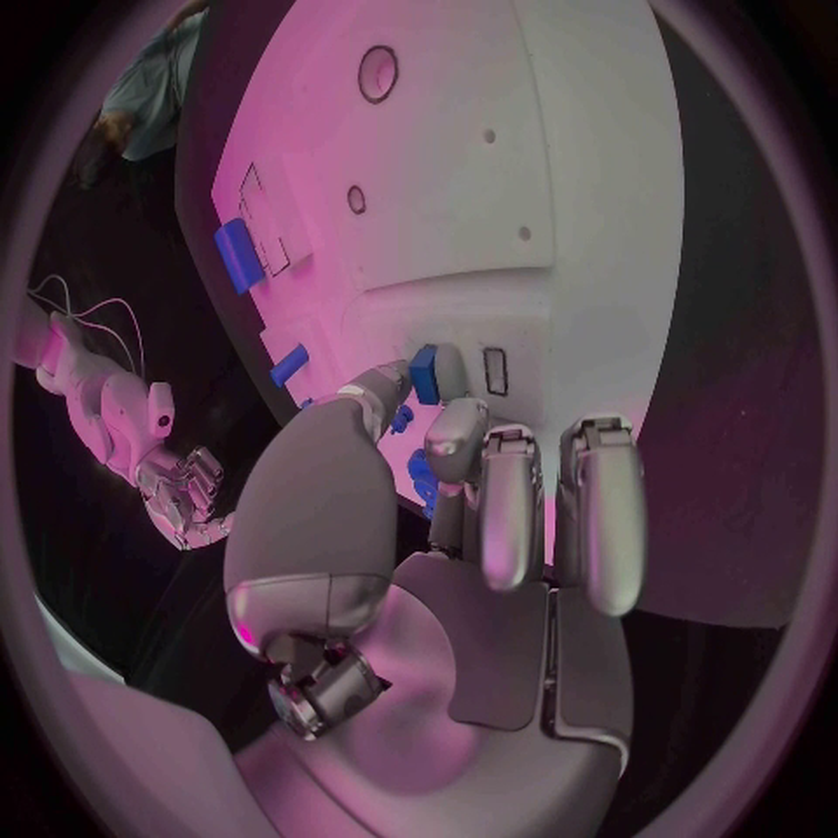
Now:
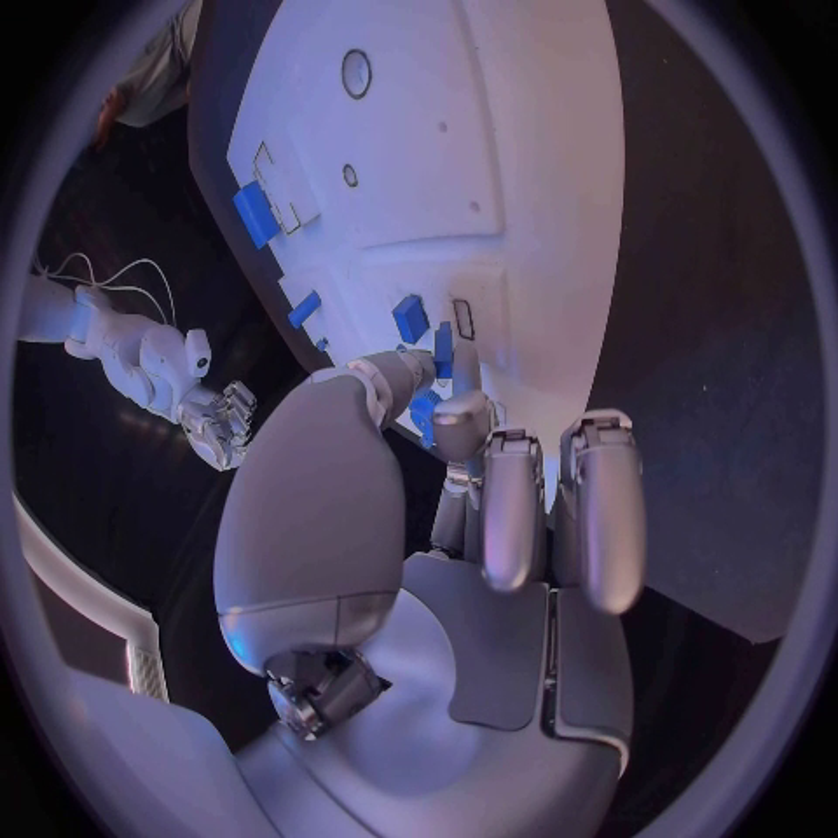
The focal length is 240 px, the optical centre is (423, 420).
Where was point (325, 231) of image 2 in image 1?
[318, 273]
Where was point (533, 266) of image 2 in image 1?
[584, 305]
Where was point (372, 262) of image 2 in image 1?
[376, 308]
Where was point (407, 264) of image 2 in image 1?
[423, 308]
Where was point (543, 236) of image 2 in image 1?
[599, 271]
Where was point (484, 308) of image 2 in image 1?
[523, 357]
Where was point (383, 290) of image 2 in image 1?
[388, 342]
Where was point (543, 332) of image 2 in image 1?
[589, 381]
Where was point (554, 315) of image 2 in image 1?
[603, 360]
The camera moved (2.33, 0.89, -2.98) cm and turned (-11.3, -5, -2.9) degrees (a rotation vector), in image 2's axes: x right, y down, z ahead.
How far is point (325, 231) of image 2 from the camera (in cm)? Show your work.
Match in image 1: (318, 273)
Lens distortion: too large to triangulate
Depth ≈ 17.0 cm
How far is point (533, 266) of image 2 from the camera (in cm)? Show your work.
Match in image 1: (584, 305)
Lens distortion: too large to triangulate
Depth ≈ 9.5 cm
